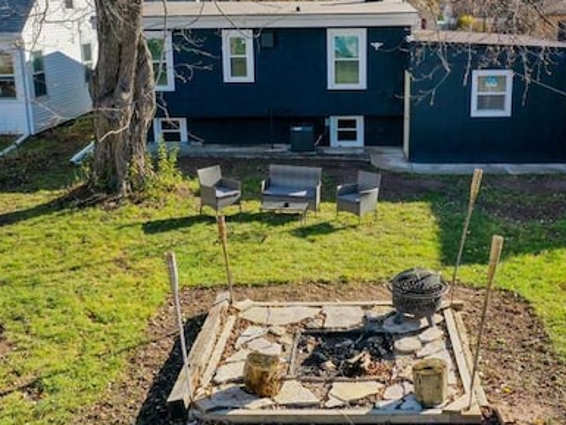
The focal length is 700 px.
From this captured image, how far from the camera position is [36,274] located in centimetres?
998

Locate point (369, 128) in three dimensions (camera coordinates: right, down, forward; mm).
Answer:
(2193, -2118, 17667)

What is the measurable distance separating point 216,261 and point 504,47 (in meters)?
7.98

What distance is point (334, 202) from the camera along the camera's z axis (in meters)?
13.1

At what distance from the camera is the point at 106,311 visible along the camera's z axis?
28.4 feet

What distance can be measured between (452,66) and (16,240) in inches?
365

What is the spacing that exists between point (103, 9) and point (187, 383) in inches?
307

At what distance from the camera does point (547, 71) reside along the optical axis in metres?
14.3

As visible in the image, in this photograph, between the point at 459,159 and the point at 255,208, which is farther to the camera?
the point at 459,159

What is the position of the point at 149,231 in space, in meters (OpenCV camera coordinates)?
(-2.18, 0.31, 11.68)

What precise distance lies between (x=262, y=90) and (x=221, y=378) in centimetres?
1158

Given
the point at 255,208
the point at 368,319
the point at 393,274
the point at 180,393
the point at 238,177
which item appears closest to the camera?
the point at 180,393

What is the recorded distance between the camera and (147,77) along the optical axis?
1315cm

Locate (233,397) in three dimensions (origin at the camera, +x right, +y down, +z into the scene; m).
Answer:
(-0.45, 1.70, 6.52)

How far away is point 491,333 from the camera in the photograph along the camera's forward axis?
7798 mm

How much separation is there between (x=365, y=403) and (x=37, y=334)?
393cm

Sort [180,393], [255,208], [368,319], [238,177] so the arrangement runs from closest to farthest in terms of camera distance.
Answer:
[180,393]
[368,319]
[255,208]
[238,177]

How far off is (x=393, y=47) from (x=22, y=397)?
12.5 metres

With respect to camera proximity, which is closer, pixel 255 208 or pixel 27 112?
pixel 255 208

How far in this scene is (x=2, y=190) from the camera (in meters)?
14.8

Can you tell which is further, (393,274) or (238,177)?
(238,177)

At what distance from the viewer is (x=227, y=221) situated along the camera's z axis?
12.1 metres

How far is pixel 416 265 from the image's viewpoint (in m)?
9.85
